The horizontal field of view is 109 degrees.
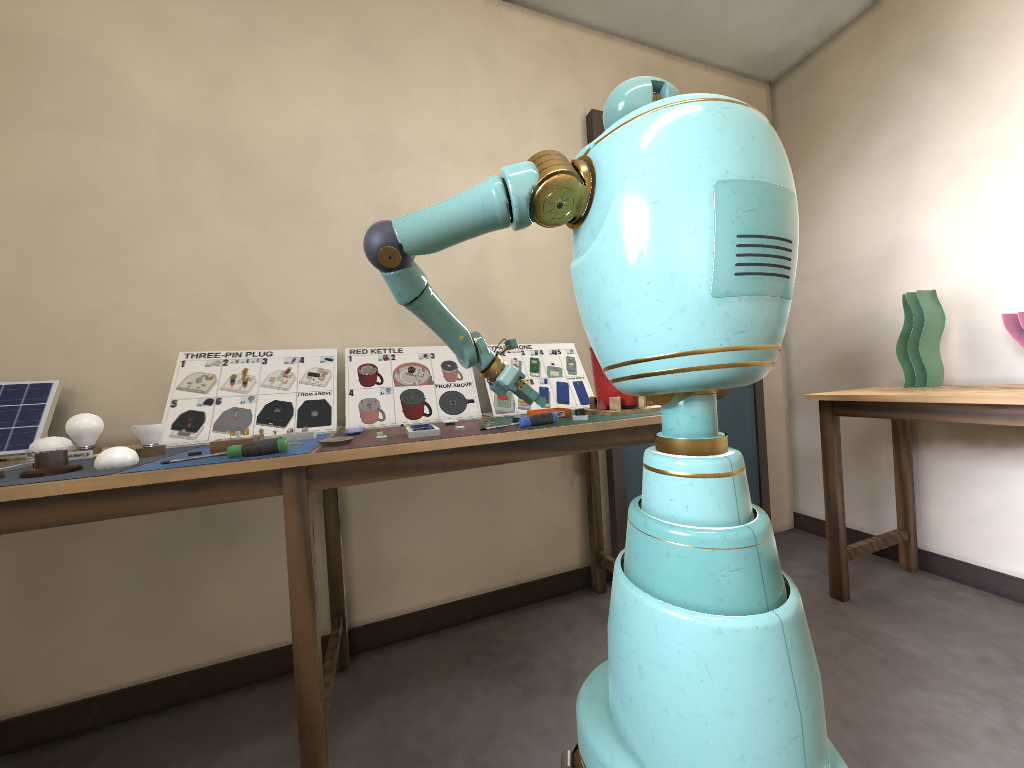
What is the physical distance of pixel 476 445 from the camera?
2.878ft

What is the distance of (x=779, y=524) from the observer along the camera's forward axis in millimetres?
2009

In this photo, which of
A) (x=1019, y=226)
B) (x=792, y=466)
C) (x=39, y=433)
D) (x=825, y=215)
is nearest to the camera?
(x=39, y=433)

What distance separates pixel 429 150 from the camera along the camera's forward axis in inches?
54.80

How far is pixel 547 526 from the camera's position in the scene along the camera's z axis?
5.030 feet

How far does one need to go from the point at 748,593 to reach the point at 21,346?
1.83 metres

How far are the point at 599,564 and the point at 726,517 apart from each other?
1.07 metres

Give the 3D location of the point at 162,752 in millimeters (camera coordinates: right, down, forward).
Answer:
(-920, 970, 954)

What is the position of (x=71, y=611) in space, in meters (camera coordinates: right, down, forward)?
(-1.250, 0.646, 1.029)

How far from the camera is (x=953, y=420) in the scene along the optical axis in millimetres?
1090

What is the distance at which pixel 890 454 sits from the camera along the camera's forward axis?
64.84 inches

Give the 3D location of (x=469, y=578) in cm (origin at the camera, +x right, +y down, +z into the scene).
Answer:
(-16.6, 76.0, 141.7)

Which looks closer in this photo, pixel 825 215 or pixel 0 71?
pixel 0 71

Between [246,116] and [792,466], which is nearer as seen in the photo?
[246,116]

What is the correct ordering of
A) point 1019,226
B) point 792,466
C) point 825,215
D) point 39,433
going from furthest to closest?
point 792,466 > point 825,215 > point 1019,226 > point 39,433

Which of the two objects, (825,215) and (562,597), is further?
(825,215)

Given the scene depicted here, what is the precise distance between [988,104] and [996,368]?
38.20 inches

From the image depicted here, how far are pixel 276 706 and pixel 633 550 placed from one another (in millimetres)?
1194

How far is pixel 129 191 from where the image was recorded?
108.8 centimetres

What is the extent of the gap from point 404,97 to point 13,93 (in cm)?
107.7

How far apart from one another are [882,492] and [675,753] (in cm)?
184.1

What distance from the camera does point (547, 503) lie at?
5.036 ft

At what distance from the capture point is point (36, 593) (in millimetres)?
1005
